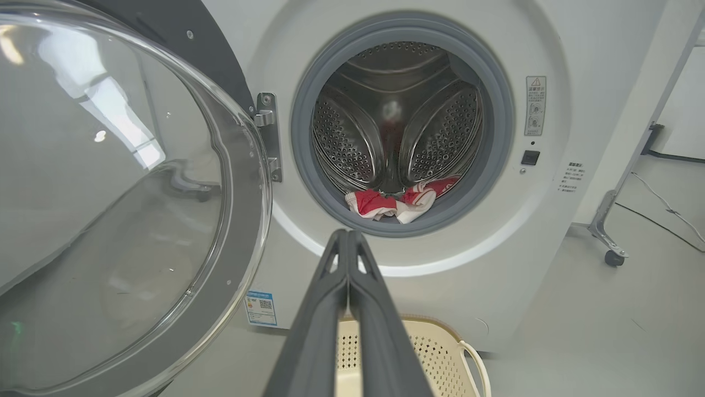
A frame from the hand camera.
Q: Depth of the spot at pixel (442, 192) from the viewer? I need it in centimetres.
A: 51.8
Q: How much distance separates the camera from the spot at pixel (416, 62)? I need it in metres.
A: 0.666
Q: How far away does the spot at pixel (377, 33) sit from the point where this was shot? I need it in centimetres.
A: 34.6
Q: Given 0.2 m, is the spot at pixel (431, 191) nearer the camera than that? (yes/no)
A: No
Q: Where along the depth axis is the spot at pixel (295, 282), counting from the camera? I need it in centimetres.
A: 53.9
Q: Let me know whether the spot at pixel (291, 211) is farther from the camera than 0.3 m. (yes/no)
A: Yes
